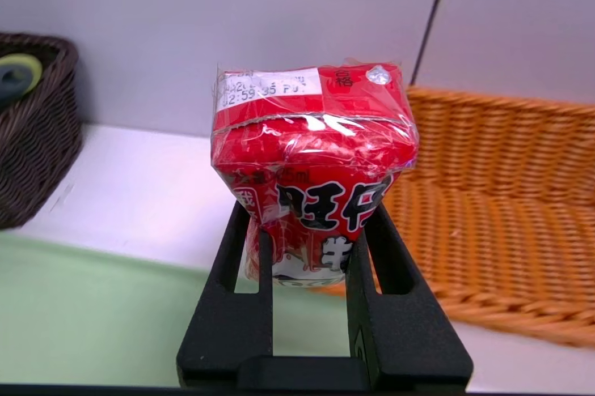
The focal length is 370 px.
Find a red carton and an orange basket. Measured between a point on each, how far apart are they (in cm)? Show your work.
Red carton: at (313, 158), depth ≈ 7.9 cm
Orange basket: at (516, 214), depth ≈ 32.0 cm
Offset in the image plane ≈ 20.8 cm
Depth offset = 32.0 - 7.9 = 24.1 cm
Distance = √(offset in the image plane² + depth offset²) = √(20.8² + 24.1²) = 31.8 cm
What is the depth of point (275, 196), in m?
0.089
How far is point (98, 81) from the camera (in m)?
0.388
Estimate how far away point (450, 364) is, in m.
0.066
